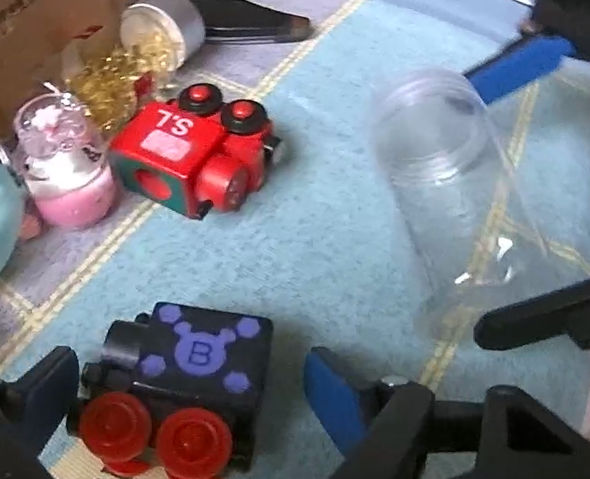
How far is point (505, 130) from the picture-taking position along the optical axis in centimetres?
25.1

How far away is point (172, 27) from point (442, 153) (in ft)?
0.460

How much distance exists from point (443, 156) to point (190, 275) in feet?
0.324

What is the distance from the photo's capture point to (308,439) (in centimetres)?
15.3

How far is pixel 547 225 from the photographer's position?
0.213m

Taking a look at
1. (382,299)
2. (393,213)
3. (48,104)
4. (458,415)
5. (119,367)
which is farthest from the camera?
(393,213)

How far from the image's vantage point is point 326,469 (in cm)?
14.7

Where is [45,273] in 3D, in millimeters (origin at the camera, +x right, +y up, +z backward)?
(-93, -13, -177)

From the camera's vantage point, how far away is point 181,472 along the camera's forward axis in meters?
0.115

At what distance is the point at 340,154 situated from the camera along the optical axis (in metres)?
0.228

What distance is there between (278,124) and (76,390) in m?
0.153

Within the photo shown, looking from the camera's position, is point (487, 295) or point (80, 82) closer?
point (487, 295)

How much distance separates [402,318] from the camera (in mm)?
182

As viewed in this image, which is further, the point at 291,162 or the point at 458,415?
the point at 291,162

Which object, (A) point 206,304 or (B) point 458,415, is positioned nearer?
(B) point 458,415

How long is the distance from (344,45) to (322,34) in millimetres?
16

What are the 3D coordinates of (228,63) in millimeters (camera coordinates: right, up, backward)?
(-33, 94, -262)

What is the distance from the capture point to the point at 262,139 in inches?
7.72

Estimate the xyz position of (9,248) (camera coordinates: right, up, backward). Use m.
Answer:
(-0.103, -0.003, -0.167)

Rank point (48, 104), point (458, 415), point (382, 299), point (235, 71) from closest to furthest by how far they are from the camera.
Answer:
point (458, 415)
point (48, 104)
point (382, 299)
point (235, 71)

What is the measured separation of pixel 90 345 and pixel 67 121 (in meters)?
0.079

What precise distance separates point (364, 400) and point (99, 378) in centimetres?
7.1

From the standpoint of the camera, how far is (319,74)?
262mm
